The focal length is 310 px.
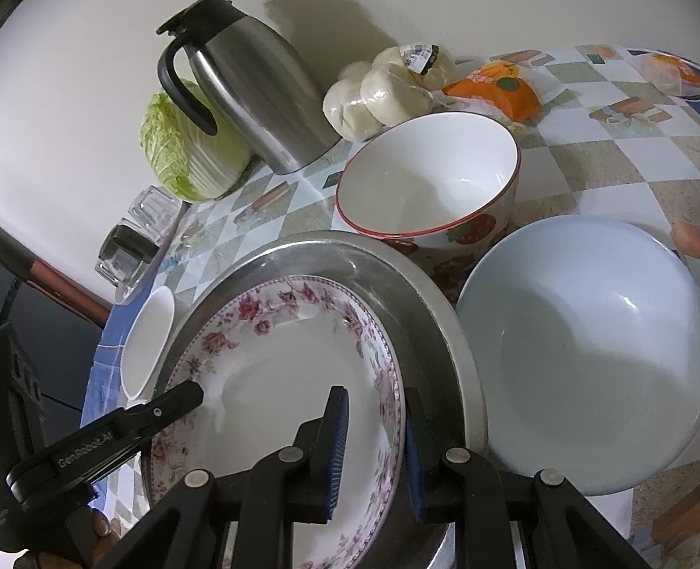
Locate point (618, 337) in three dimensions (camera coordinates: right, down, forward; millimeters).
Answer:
(126, 22, 105)

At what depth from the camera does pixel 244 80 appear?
0.963 ft

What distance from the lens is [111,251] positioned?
1.544 ft

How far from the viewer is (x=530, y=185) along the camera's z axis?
0.634 ft

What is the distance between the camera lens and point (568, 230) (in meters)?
0.112

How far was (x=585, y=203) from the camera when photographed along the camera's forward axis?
16.2 centimetres

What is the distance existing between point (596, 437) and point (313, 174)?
361mm

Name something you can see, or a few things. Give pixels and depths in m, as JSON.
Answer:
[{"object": "steel jug", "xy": [253, 92], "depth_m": 0.306}]

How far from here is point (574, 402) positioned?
0.350 feet

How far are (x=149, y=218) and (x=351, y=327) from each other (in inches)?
24.14

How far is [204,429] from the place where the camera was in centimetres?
18.2

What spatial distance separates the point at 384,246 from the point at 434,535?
12.4 centimetres

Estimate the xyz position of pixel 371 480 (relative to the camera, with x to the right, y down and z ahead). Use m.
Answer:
(0.008, 0.081, 0.110)

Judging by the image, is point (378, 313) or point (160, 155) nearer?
point (378, 313)

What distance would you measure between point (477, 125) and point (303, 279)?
14.6cm

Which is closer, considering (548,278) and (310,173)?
(548,278)

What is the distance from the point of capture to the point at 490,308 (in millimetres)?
123

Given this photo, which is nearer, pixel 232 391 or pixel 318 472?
pixel 318 472
